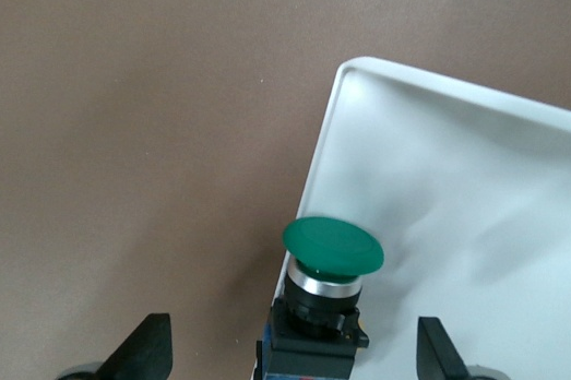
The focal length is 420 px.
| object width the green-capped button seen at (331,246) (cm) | 4.6 |
